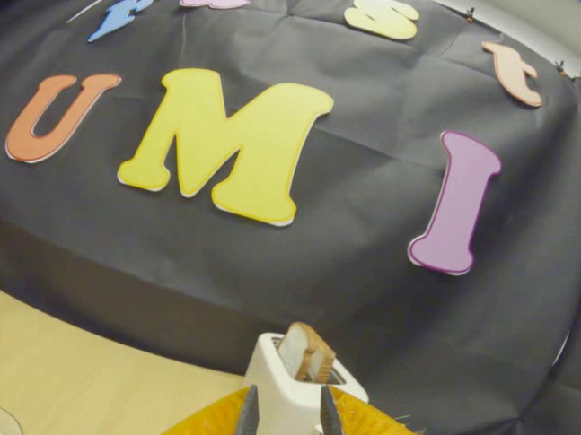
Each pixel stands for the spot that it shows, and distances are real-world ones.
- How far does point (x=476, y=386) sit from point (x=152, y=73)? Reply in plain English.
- The 3D distance between point (x=152, y=73) and point (x=476, y=386) comes to 43.1 in.
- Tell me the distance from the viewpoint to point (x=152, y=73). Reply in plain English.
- The camera is separated from point (x=152, y=73) by 22.5 in.
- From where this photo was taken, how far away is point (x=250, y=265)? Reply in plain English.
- Point (x=250, y=265) has a depth from the camera of 19.6 in.
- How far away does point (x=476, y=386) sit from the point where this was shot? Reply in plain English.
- The estimated depth of point (x=476, y=386) from the camera is 18.0 in.
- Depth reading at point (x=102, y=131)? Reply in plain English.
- The distance from the camera to point (x=102, y=131) is 21.3 in.
